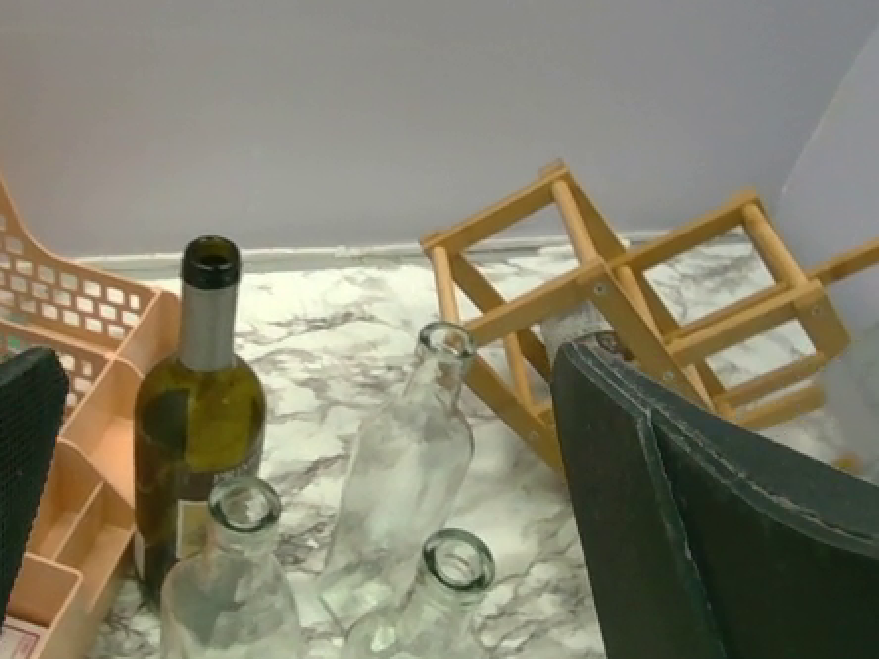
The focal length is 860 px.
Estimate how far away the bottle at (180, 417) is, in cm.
45.3
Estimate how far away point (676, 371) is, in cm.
58.7
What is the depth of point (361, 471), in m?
0.484
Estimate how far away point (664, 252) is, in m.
0.662
